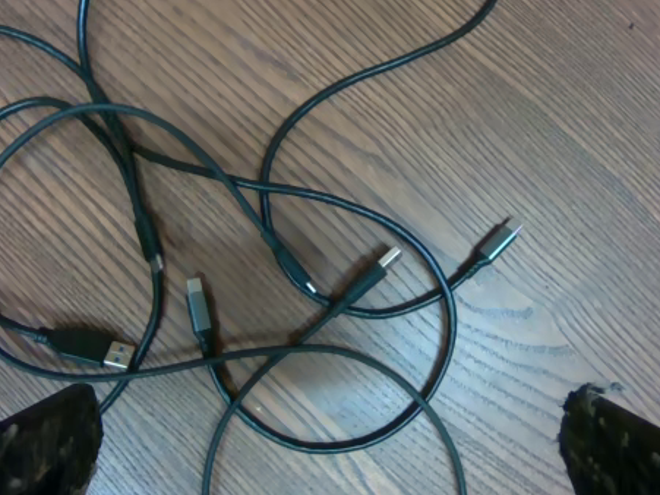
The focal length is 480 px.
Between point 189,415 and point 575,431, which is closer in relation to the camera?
point 575,431

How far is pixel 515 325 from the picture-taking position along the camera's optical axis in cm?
26.8

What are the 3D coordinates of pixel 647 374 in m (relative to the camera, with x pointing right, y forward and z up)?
(0.184, 0.271, -0.073)

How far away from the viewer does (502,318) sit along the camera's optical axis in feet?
0.878

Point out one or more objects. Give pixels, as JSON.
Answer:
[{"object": "cables", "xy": [264, 188]}]

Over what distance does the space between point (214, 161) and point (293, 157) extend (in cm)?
4.4

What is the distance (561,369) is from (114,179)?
0.270 metres

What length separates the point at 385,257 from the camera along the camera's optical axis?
250 millimetres

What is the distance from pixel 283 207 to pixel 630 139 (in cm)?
20.9

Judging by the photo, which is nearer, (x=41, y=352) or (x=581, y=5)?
(x=41, y=352)

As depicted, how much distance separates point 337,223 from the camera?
0.264 m

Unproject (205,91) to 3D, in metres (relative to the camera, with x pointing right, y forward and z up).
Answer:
(-0.069, 0.265, 0.087)

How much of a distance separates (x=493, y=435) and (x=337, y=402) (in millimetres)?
90

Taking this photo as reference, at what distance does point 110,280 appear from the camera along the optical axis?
0.839 feet

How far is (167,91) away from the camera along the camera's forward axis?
0.263 meters

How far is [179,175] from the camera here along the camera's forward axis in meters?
0.261

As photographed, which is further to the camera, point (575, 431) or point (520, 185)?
point (520, 185)

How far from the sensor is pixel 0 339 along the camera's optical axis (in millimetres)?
252
